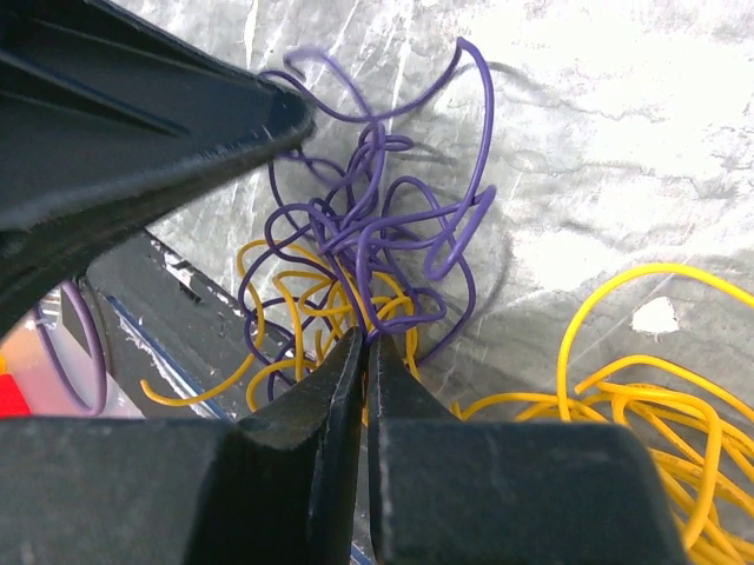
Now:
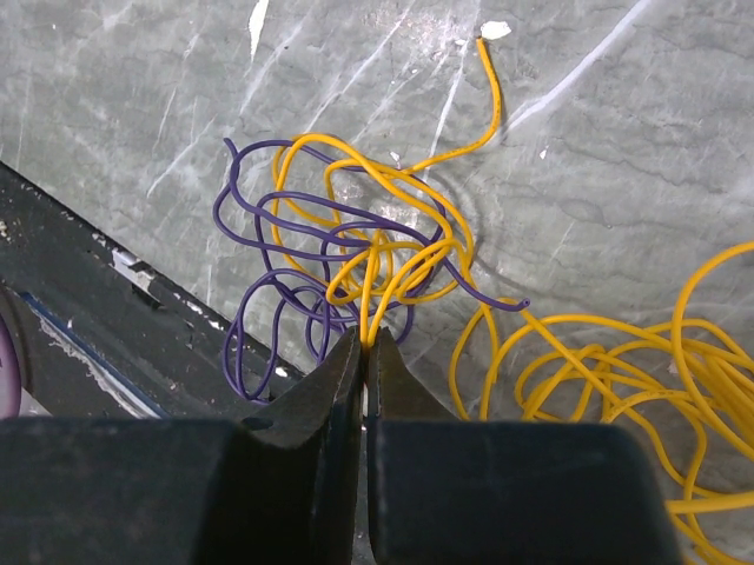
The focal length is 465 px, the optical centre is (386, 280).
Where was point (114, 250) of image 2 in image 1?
[166, 252]
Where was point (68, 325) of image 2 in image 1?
[140, 322]
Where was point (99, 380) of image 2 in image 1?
[160, 369]
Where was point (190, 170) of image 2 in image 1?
hidden
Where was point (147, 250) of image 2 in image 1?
[188, 250]
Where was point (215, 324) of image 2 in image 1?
[237, 312]
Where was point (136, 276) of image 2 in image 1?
[180, 274]
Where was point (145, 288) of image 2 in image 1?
[188, 285]
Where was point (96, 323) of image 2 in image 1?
[157, 318]
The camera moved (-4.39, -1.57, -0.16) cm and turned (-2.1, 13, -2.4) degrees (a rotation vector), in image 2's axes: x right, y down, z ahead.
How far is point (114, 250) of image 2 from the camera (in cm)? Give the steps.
In image 1: (166, 252)
Lens distortion: small
Corrected for the turn = (166, 252) rotated by (2.1, -13, 2.4) degrees = (19, 216)
Shift in x = 19 - 114 = -95 px
Pixels from centre = 19 - 386 = -367 px
Depth = (focal length * move right - pixels from centre * move ahead) / shift = (465 * (-4.39) - (-367) * (-0.16)) / (-95) = (-2041.35 - 58.72) / (-95) = -2100.07 / (-95) = 22.1 cm
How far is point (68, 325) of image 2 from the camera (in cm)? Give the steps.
In image 1: (140, 322)
Lens distortion: small
Corrected for the turn = (140, 322) rotated by (2.1, -13, 2.4) degrees = (-17, 296)
Shift in x = -17 - 68 = -85 px
Pixels from centre = -17 - 386 = -403 px
Depth = (focal length * move right - pixels from centre * move ahead) / shift = (465 * (-4.39) - (-403) * (-0.16)) / (-85) = (-2041.35 - 64.48) / (-85) = -2105.83 / (-85) = 24.8 cm
